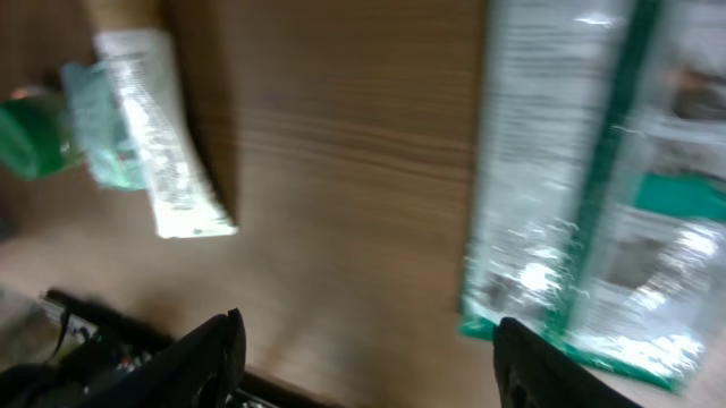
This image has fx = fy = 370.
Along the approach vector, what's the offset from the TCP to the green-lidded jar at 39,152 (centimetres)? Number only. 22.2
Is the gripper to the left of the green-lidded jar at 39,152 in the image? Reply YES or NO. NO
